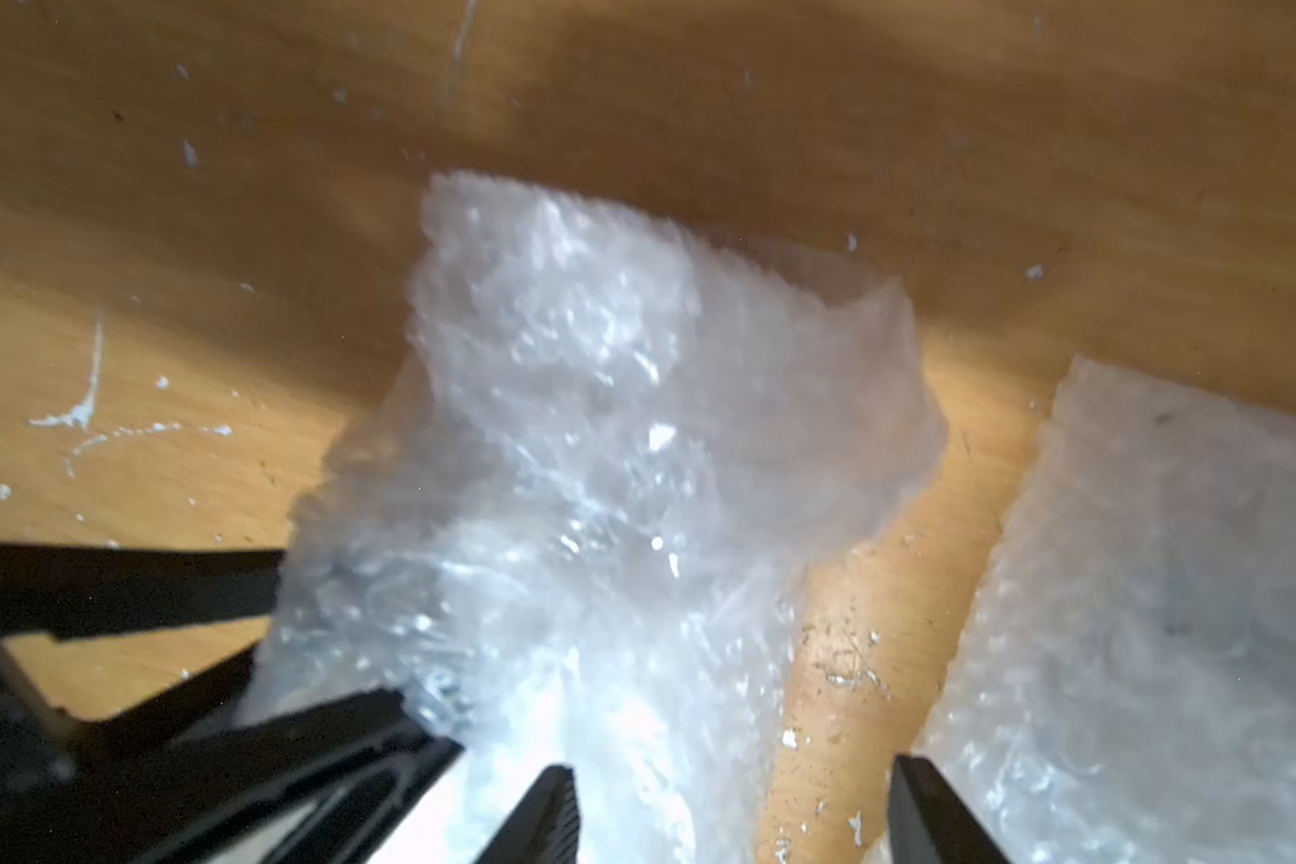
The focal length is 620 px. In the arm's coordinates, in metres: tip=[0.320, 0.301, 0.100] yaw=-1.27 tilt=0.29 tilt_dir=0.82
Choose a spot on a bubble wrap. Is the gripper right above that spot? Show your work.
Bubble wrap: at (1257, 729)
Where the gripper would land: (766, 561)
Gap right in the image: about 0.077 m
Gap up in the image: about 0.015 m (measured in the arm's xy plane; from this camera angle, the point appears below the landing spot)
Image right, in the arm's axes = (cos(yaw), sin(yaw)) = (cos(-1.27), sin(-1.27)) = (0.296, -0.955)
Image up, in the arm's axes = (-sin(yaw), cos(yaw)) = (0.955, 0.296)
Move = gap right * image right + gap up * image up = 0.077 * (0.296, -0.955) + 0.015 * (0.955, 0.296) = (0.037, -0.069) m
Goal = tip + move = (0.320, 0.301) + (0.037, -0.069) = (0.357, 0.232) m
Distance to move = sqrt(0.037^2 + (-0.069)^2) = 0.078 m
Lined up (within 0.02 m)? 0.078 >= 0.02, so no
